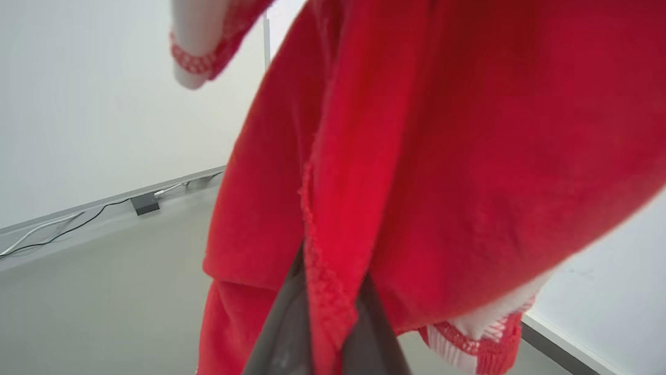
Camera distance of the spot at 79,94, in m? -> 0.631 meters.
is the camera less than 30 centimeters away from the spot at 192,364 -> No.
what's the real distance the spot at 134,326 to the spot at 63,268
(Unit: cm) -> 25.5 centimeters.
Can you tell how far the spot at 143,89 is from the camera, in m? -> 0.705 meters.
